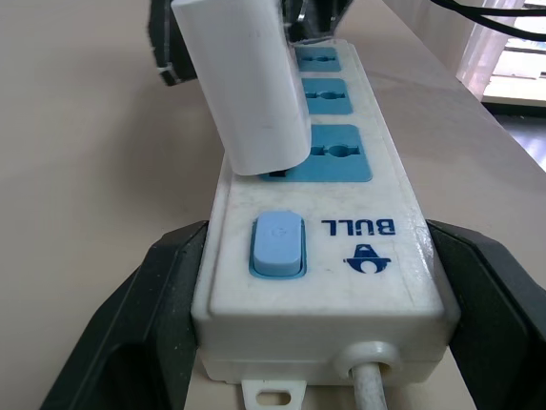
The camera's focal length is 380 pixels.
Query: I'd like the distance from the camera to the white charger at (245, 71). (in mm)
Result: About 79 millimeters
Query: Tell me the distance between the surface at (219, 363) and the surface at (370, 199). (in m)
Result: About 0.056 meters
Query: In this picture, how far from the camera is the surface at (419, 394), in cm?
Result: About 9.8 centimeters
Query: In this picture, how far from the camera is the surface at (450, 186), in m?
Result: About 0.165 meters
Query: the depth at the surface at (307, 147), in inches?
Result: About 4.1 inches
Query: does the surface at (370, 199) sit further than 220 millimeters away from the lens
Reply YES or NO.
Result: NO
